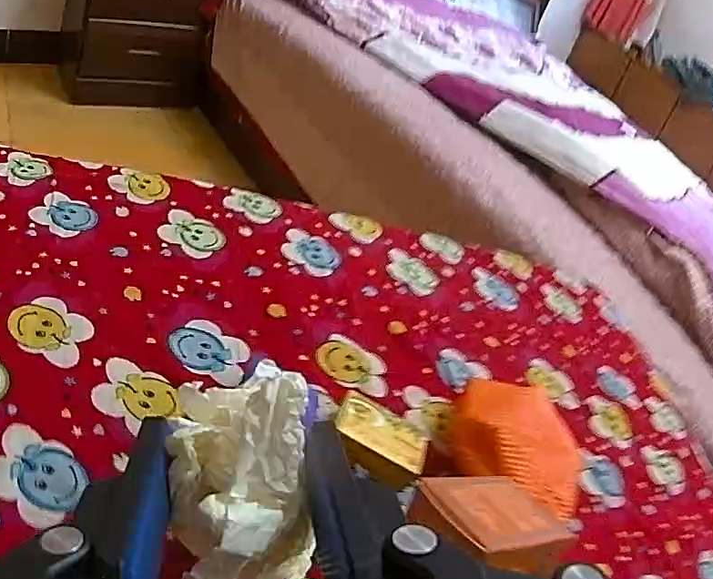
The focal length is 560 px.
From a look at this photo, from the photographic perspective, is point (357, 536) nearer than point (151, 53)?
Yes

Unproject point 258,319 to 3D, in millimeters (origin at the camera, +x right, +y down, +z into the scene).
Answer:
(-49, 15, 277)

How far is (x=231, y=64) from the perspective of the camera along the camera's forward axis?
57.16 inches

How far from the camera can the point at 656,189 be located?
132.5 cm

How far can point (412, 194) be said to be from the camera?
99.9 centimetres

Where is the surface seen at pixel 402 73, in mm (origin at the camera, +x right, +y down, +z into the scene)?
(119, -496, 1231)

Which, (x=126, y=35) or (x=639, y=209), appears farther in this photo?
(x=126, y=35)

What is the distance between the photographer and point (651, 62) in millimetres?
2839

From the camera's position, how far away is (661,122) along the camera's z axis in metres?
2.757

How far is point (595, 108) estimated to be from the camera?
1928 millimetres

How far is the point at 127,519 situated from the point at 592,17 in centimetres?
365.8

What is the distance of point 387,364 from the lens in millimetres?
293

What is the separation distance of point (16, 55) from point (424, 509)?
76.73 inches

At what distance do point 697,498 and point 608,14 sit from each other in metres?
3.408

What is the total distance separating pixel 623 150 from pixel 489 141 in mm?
701

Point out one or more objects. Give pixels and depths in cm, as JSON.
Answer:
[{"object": "dark nightstand", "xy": [135, 21], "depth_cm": 139.2}, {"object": "bed", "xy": [445, 116], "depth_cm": 109.5}]

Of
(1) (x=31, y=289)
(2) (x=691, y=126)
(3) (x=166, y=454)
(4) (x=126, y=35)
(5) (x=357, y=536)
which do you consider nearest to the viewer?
(5) (x=357, y=536)

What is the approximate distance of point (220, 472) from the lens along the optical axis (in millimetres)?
104
